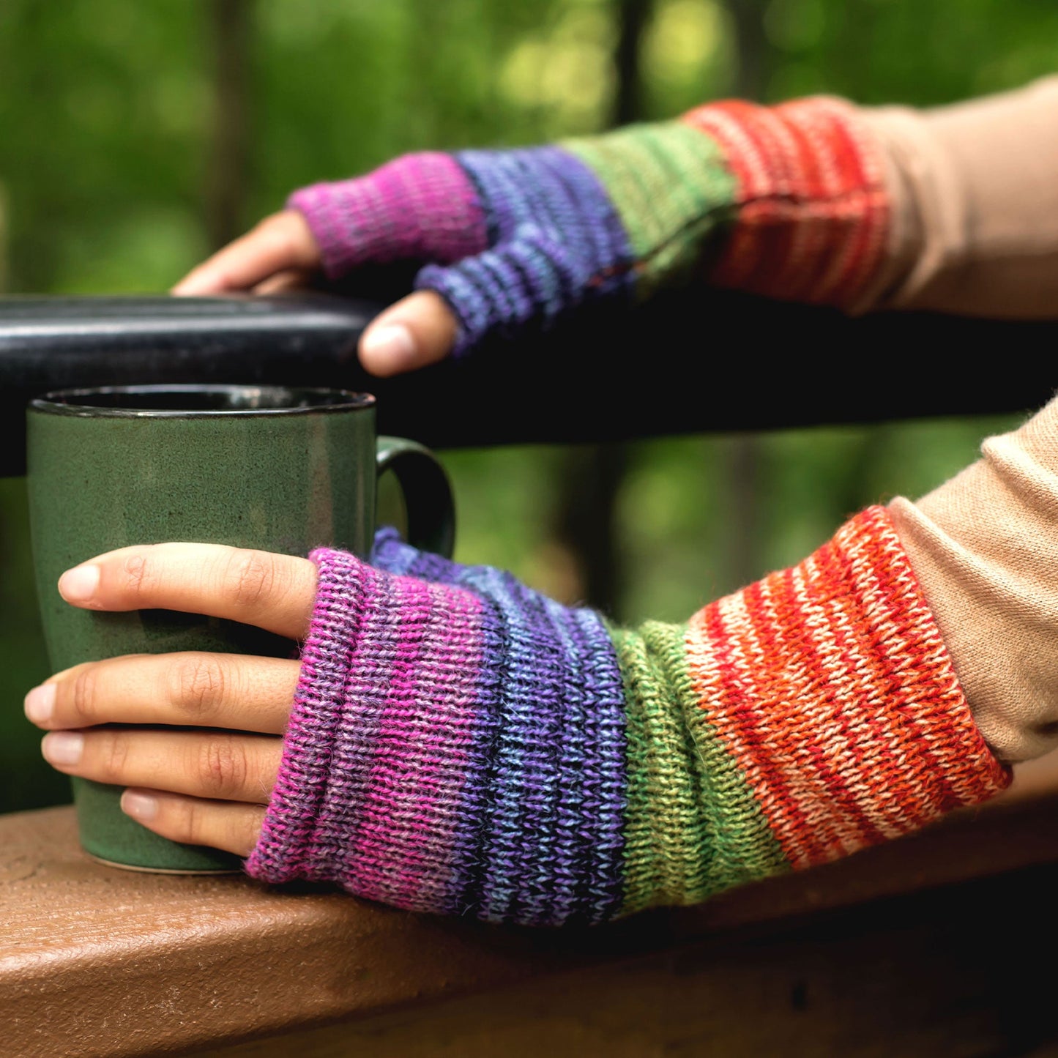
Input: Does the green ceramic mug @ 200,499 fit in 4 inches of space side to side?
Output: no
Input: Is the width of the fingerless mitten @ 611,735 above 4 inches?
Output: no
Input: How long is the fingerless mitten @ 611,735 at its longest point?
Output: approximately 7.0 inches
